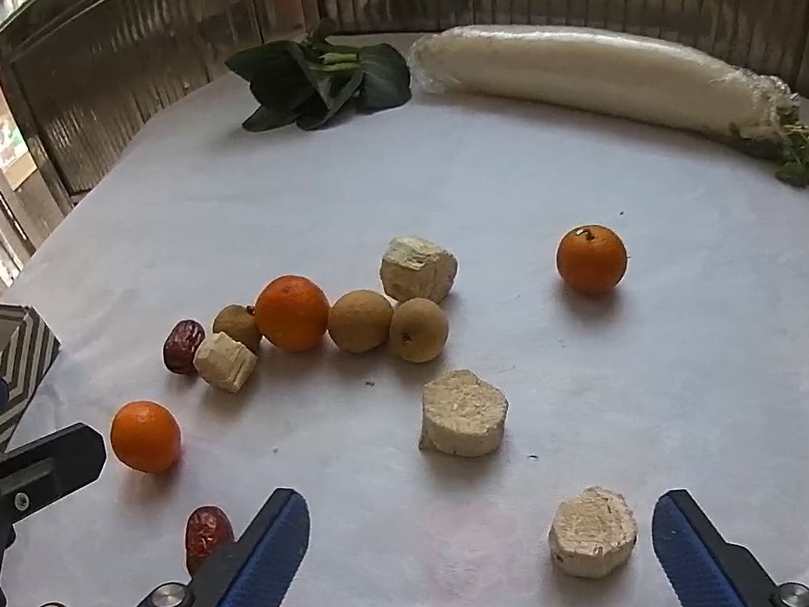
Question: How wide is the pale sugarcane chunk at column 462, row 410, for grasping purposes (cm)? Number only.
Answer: 2.9

